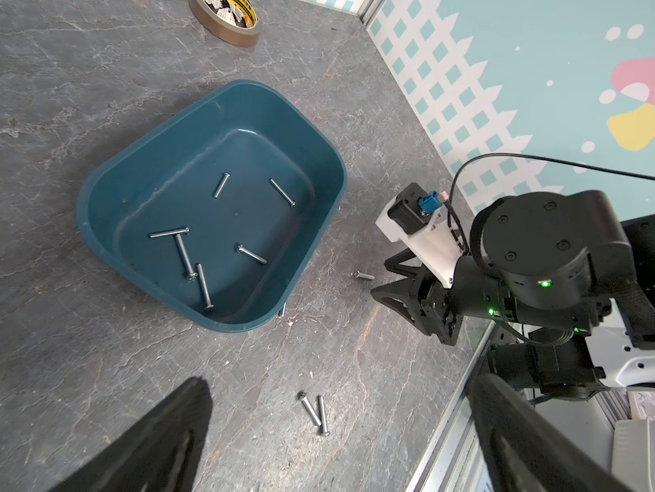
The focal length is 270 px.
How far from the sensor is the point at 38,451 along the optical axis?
0.610 ft

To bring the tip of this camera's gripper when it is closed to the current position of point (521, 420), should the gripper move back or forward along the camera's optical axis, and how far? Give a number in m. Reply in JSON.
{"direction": "back", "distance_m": 0.025}

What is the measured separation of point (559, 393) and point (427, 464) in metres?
0.205

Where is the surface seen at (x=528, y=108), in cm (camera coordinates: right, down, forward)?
(42.3, -27.0, 55.5)

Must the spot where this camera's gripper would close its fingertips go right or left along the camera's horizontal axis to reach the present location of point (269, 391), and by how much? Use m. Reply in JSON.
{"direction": "left", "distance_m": 0.059}

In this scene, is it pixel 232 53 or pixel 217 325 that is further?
pixel 232 53

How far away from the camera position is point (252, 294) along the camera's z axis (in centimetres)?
28.6

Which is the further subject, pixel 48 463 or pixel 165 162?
pixel 165 162

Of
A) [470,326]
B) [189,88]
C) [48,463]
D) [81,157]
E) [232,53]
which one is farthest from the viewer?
[470,326]

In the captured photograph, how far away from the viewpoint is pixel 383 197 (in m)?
0.471

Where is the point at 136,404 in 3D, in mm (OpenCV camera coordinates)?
(-145, 113, 217)

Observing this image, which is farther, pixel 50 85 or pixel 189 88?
pixel 189 88

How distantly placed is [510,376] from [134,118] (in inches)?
23.75

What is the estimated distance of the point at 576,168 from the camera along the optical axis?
53.5 cm

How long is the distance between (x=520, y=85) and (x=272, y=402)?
70.3 centimetres

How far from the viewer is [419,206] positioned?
240 mm

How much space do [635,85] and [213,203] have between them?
70.5 centimetres

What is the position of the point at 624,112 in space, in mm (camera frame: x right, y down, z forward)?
(532, -224, 465)

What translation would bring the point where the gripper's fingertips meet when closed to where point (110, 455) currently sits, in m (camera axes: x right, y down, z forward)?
(-0.053, -0.003, -0.031)

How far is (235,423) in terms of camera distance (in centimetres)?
24.6

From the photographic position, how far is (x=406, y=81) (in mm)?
711

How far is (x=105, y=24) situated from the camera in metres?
0.304

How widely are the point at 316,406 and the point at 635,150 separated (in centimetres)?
67.6

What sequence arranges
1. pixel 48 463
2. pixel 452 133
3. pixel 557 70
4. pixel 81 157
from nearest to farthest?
pixel 48 463 < pixel 81 157 < pixel 557 70 < pixel 452 133

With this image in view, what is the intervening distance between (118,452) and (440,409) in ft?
1.334

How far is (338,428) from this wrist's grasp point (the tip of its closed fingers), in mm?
236

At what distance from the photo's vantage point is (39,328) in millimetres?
204
